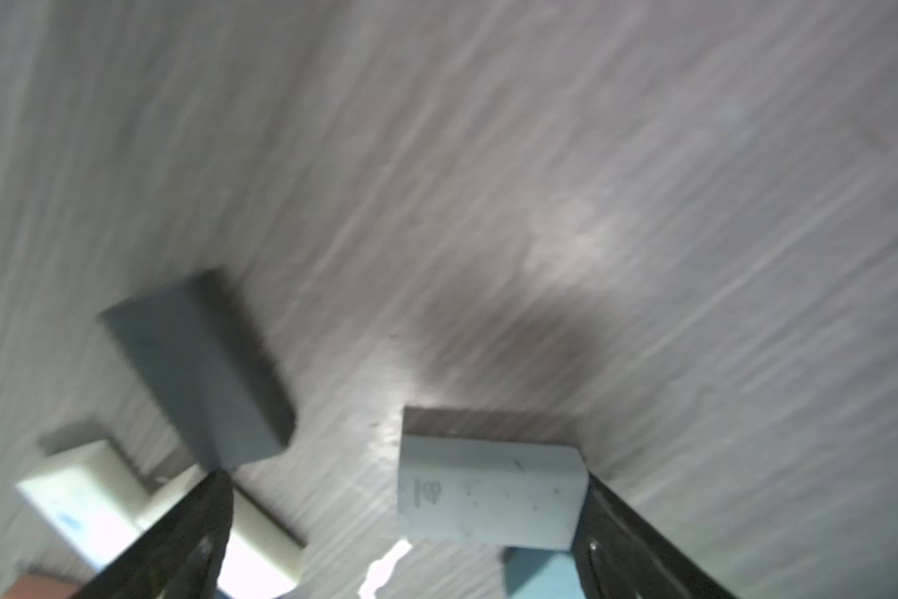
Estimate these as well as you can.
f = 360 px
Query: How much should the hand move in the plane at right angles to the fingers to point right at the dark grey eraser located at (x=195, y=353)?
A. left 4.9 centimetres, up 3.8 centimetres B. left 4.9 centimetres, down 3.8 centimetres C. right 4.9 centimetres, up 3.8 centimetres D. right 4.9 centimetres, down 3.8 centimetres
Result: A
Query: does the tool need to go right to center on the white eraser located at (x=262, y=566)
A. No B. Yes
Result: A
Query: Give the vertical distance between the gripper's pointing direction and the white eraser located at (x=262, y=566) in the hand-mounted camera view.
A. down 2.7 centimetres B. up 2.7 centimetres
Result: A
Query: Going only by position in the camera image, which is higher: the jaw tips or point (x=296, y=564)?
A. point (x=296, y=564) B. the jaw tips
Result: B
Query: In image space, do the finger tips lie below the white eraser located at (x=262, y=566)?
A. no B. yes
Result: A
